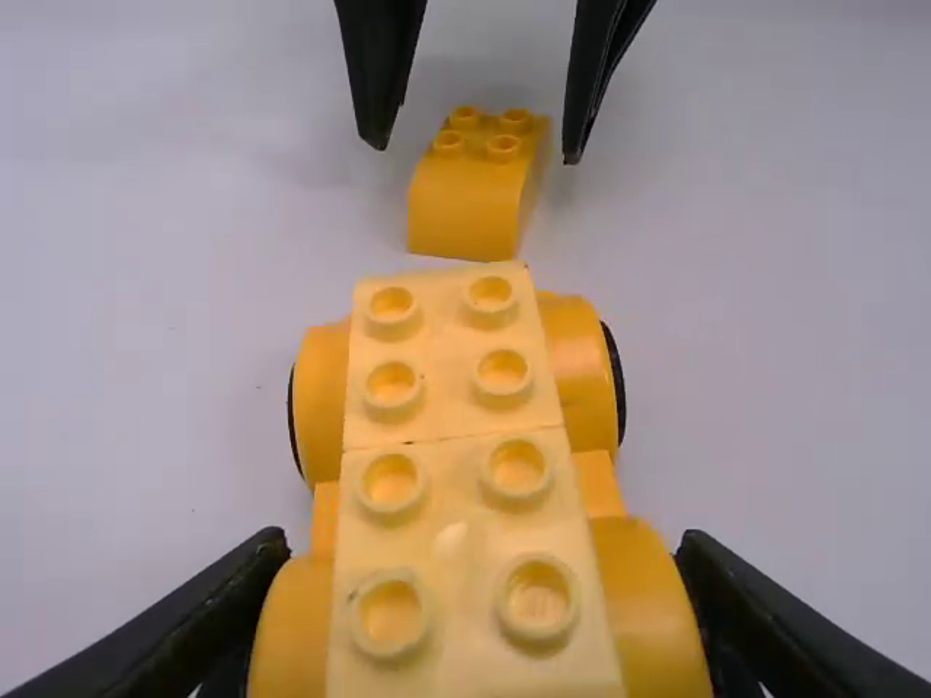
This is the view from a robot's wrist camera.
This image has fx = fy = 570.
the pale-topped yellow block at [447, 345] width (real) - 3 centimeters
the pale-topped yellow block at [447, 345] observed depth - 9 centimeters
